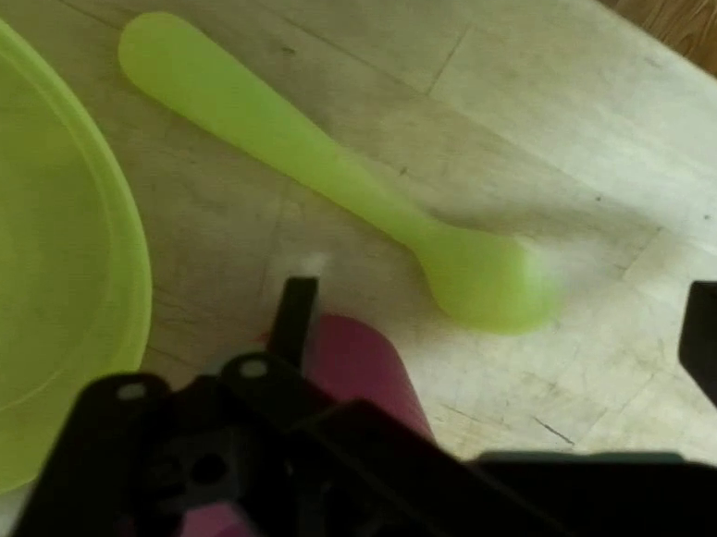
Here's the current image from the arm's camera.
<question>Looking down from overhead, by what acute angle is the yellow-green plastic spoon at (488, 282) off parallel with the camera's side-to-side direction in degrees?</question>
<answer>42</answer>
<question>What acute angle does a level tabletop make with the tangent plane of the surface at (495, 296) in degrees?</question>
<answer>7</answer>
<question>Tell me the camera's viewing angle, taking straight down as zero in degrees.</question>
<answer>31</answer>
